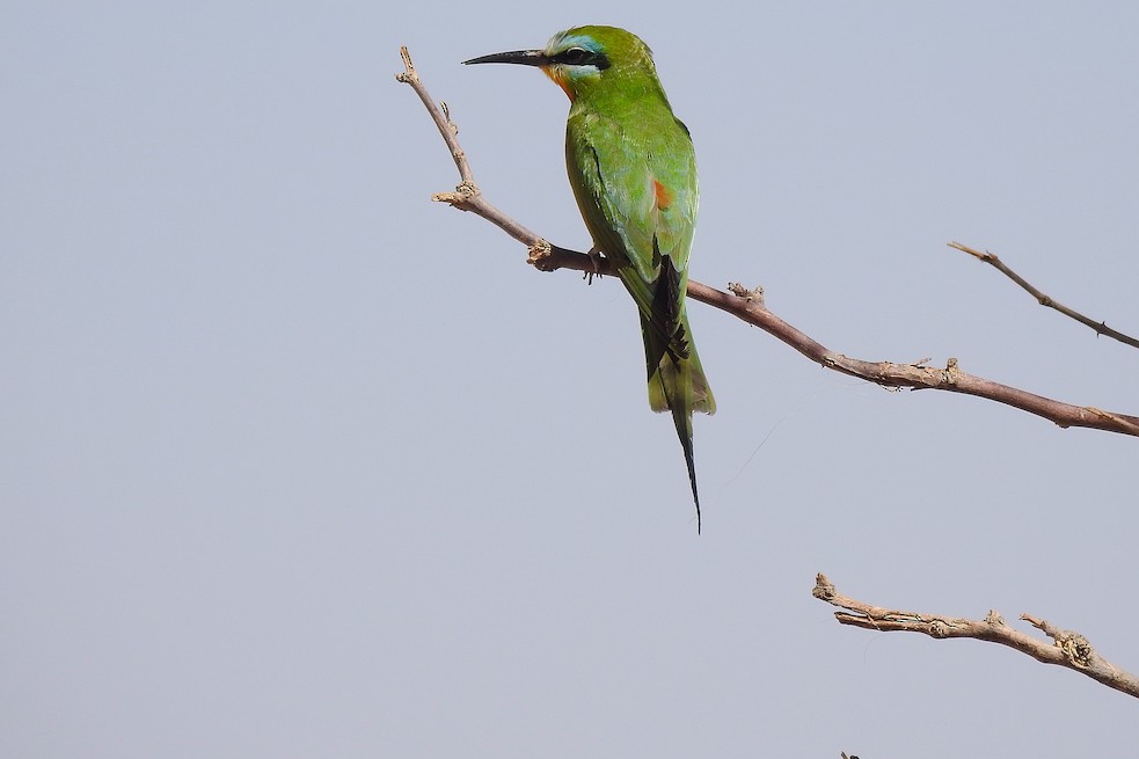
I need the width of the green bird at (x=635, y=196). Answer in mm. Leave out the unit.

61

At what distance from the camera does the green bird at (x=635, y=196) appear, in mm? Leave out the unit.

953

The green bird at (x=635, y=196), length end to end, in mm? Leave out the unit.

260

